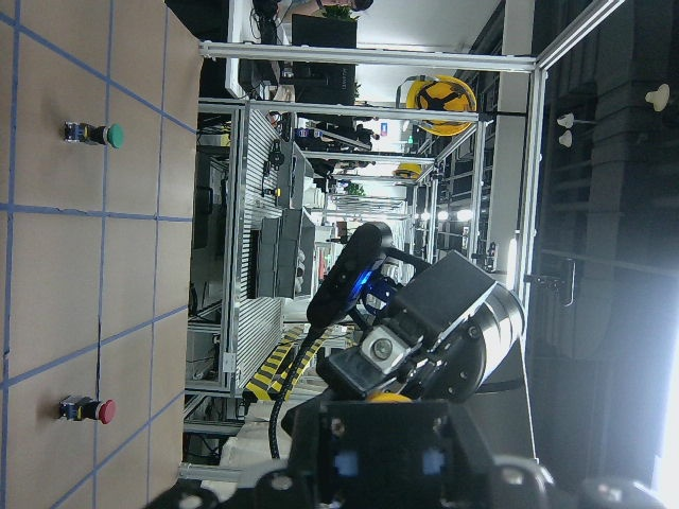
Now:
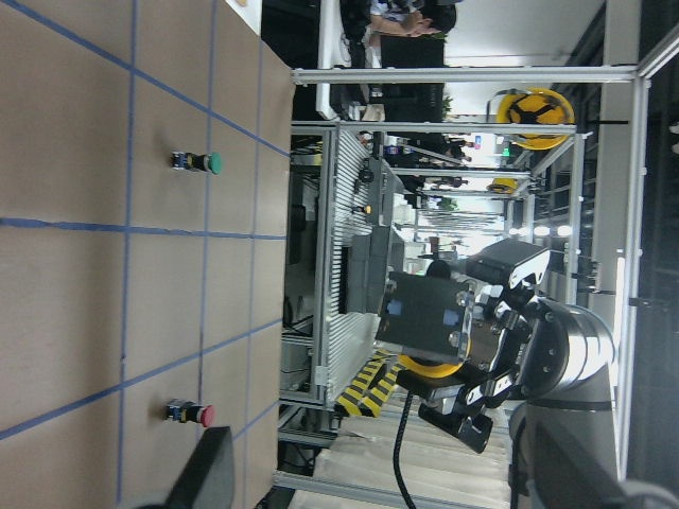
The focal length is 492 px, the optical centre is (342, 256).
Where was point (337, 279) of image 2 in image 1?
[246, 263]
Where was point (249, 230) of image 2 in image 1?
[153, 211]
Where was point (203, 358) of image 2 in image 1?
[101, 350]
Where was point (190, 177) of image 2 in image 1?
[86, 151]
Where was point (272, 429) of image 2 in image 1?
[177, 422]
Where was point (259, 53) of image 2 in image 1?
[164, 20]
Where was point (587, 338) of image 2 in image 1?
[499, 323]
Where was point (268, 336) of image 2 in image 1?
[173, 324]
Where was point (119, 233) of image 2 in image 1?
[2, 212]
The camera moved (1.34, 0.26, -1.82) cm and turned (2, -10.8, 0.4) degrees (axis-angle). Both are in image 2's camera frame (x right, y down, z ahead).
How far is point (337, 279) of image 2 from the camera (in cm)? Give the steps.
Match in image 1: (246, 263)
Lens distortion: small
With the camera's turn undone = (246, 263) rotated by (-2, 10.8, -0.4) degrees = (340, 280)
Parallax in x = 340 - 337 = 3 px, too small to triangulate
Depth: about 212.2 cm
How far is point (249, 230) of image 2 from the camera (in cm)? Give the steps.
Match in image 1: (153, 211)
Lens distortion: small
With the camera's turn undone = (153, 211) rotated by (-2, 10.8, -0.4) degrees = (253, 231)
Parallax in x = 253 - 249 = 4 px, too small to triangulate
Depth: about 118.4 cm
